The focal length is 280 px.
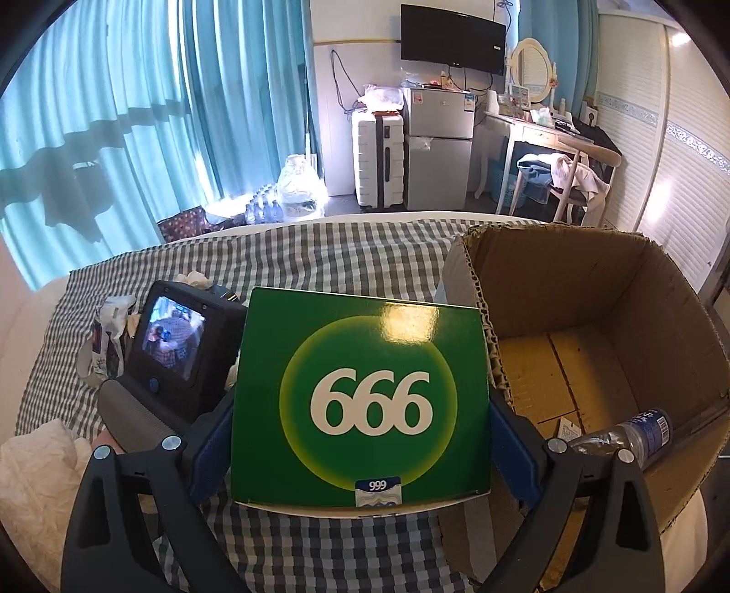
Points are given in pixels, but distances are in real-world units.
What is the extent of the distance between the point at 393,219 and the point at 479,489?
0.423m

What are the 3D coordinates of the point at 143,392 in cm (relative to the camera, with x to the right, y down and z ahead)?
(-14.7, 5.7, 13.7)

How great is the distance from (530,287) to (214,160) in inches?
88.31

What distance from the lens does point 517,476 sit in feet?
0.219

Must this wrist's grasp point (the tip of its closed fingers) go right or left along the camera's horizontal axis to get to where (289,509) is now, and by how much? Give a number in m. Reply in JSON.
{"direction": "left", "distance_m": 0.026}

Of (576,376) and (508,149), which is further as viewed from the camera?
(508,149)

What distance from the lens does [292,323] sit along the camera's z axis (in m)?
0.095

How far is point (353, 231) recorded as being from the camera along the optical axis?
0.404 meters

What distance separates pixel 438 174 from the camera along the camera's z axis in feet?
5.066

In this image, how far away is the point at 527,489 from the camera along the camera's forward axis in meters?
0.059

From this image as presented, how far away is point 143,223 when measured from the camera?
1.085 m

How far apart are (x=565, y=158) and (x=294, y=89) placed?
1724 mm

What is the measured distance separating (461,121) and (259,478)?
69.65 inches

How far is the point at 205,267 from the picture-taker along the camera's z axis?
0.397 meters

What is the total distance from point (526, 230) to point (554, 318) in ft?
0.467

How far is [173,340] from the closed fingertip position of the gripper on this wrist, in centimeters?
12.5

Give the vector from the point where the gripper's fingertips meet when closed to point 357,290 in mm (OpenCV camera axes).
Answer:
(-10, -56, 214)

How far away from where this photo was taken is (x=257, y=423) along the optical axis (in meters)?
0.081

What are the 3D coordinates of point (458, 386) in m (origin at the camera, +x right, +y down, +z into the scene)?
(0.034, 0.029, 0.097)

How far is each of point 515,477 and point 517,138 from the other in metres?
1.841

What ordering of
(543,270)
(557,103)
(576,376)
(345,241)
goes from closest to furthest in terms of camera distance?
(543,270), (576,376), (345,241), (557,103)

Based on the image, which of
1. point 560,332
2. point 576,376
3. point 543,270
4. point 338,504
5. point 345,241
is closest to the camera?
point 338,504

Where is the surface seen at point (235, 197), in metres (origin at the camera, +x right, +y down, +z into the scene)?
(-1.026, -0.867, 1.949)

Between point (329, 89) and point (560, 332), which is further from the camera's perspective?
point (329, 89)

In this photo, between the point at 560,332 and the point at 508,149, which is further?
the point at 508,149

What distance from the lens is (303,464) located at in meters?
0.079

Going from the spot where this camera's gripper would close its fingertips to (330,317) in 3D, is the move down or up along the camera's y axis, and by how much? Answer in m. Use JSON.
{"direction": "up", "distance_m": 0.033}
